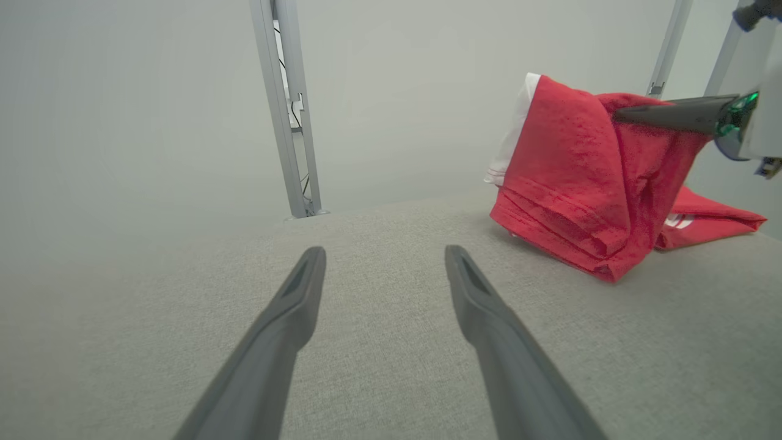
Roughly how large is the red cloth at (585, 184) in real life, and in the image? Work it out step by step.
Real size: about 15.6 cm
Endpoints: (550, 253), (632, 94)
Apparent size = sqrt((632 - 550)^2 + (253 - 94)^2) = 179 px
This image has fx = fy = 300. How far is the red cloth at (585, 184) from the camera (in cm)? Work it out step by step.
Depth = focal length * real size / apparent size = 300 * 15.6 / 179 = 26.1 cm
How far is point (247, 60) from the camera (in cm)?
52.6
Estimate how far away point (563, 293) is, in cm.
25.9
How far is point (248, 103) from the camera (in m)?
0.558
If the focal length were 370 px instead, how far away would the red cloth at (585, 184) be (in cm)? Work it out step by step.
Depth = focal length * real size / apparent size = 370 * 15.6 / 179 = 32.2 cm
